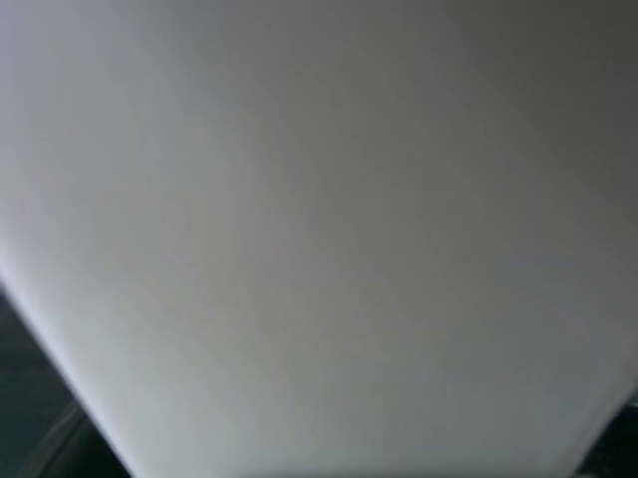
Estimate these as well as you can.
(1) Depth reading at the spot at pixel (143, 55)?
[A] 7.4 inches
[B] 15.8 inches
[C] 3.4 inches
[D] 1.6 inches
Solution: D
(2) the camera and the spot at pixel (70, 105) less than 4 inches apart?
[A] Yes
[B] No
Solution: A
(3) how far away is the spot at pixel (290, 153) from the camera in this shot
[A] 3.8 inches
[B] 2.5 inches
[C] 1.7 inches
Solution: C
